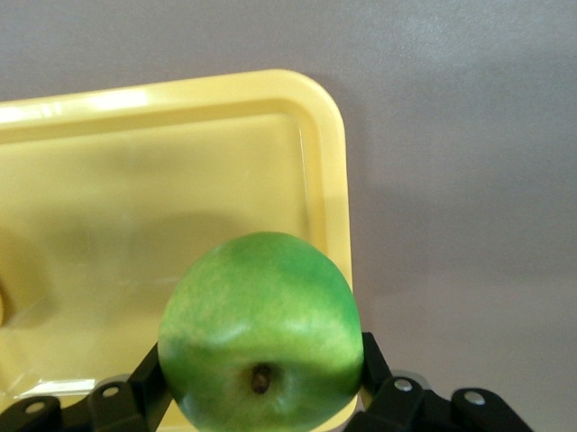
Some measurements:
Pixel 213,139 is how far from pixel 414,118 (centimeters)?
The estimated distance from pixel 213,139 to pixel 414,118 is 12.4 cm.

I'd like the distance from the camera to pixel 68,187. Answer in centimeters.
Relative to the camera, pixel 68,187 sits at a depth of 23.3 cm.

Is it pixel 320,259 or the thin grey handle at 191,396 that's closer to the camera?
There isn't a thin grey handle in this view.

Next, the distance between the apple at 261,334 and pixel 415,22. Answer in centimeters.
Straight-line distance, the apple at 261,334 to pixel 415,22: 18.8 cm.

